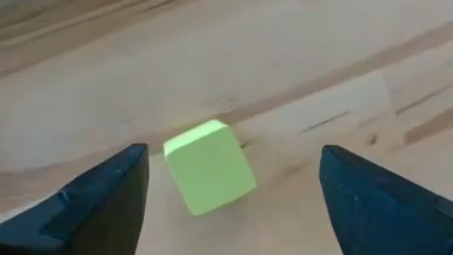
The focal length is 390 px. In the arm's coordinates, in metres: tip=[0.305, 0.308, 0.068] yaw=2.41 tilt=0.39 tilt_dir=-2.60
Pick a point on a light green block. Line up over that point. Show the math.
Light green block: at (212, 175)
Spot straight below the gripper: (216, 146)
Error right in the image ≈ -0.001 m
Error up in the image ≈ -0.012 m
Image right, in the arm's axes = (cos(yaw), sin(yaw)) = (cos(2.41), sin(2.41)) = (-0.744, 0.668)
Image up, in the arm's axes = (-sin(yaw), cos(yaw)) = (-0.668, -0.744)
Move = error right × image right + error up × image up = -0.001 × (-0.744, 0.668) + (-0.012) × (-0.668, -0.744) = (0.009, 0.008) m
Target = tip + move = (0.305, 0.308) + (0.009, 0.008) = (0.314, 0.316) m
Length of the move = √(0.009² + 0.008²) = 0.012 m
Lined up to begin with (within 0.02 m)? 0.012 < 0.02, so yes
